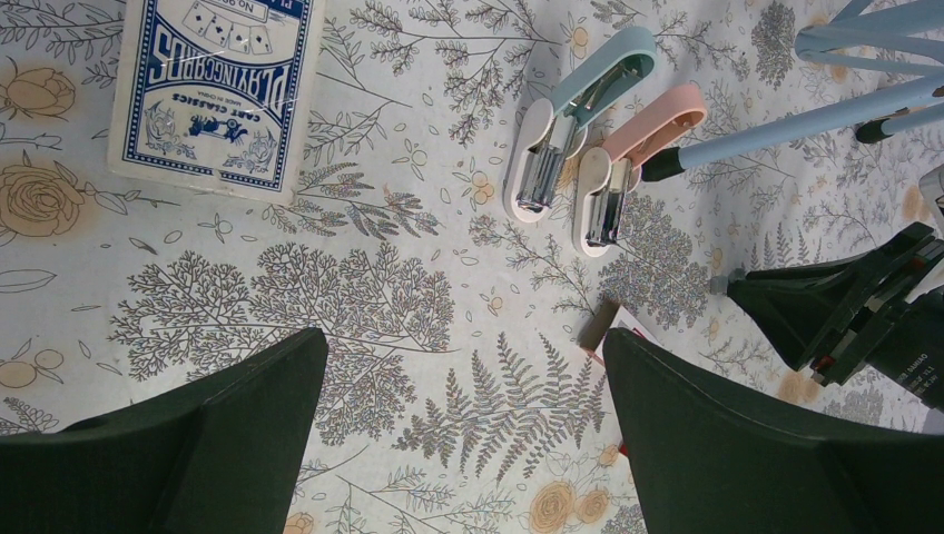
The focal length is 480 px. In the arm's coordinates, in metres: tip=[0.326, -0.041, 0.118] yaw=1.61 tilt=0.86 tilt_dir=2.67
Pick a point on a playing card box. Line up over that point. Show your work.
Playing card box: at (214, 89)
Where the gripper would land: (365, 280)
Gap right in the image ≈ -0.063 m
Gap up in the image ≈ 0.083 m
Image right, in the arm's axes = (cos(yaw), sin(yaw)) = (cos(1.61), sin(1.61)) = (-0.039, 0.999)
Image up, in the arm's axes = (-sin(yaw), cos(yaw)) = (-0.999, -0.039)
Move = gap right * image right + gap up * image up = -0.063 * (-0.039, 0.999) + 0.083 * (-0.999, -0.039) = (-0.080, -0.066) m
Target = tip + move = (0.326, -0.041) + (-0.080, -0.066) = (0.246, -0.107) m
Length of the move = sqrt((-0.080)^2 + (-0.066)^2) = 0.104 m
Already lined up (within 0.02 m)? 0.104 >= 0.02, so no
